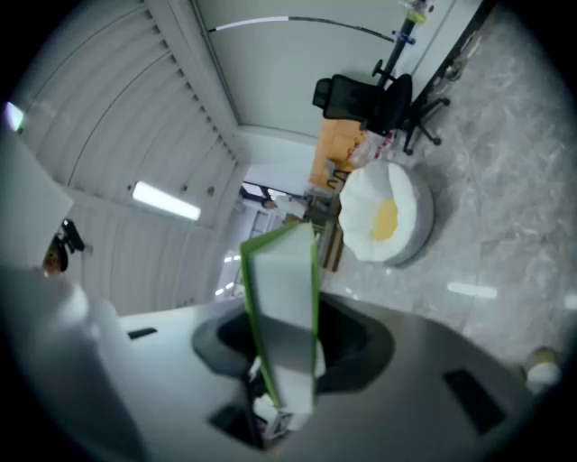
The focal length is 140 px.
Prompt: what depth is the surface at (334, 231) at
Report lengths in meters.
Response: The depth is 2.598 meters.

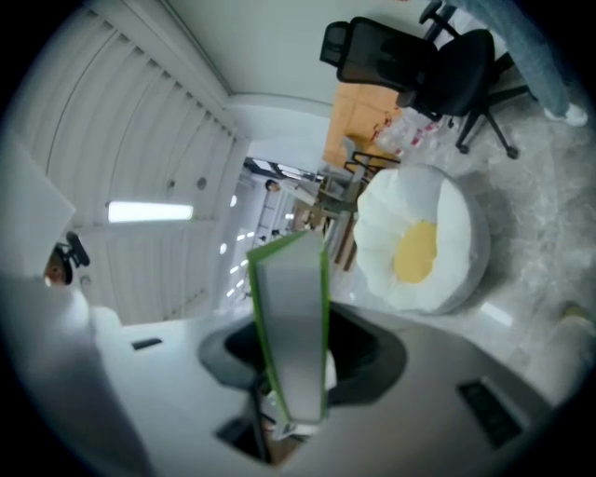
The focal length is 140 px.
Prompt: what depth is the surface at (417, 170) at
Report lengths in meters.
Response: The depth is 0.465 meters.

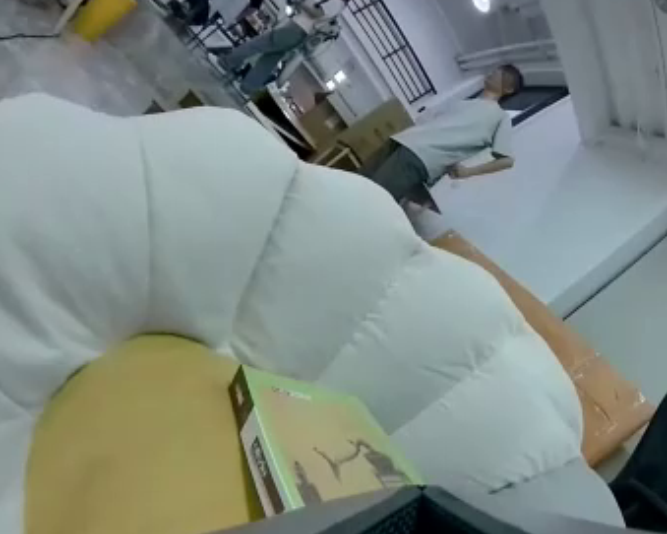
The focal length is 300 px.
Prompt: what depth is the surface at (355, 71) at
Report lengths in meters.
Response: The depth is 6.449 meters.

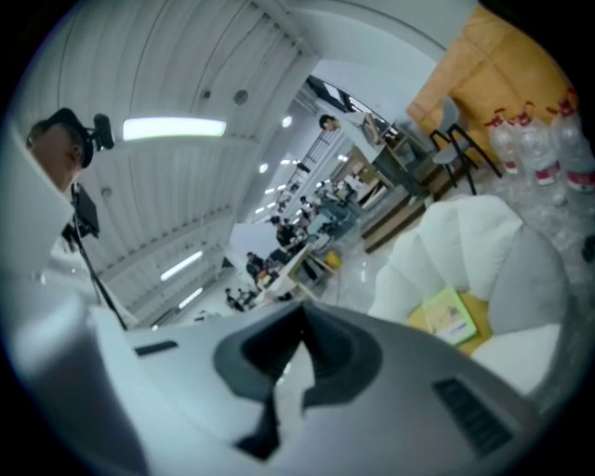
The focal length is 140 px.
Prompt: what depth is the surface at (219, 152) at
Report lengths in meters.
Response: The depth is 1.864 meters.

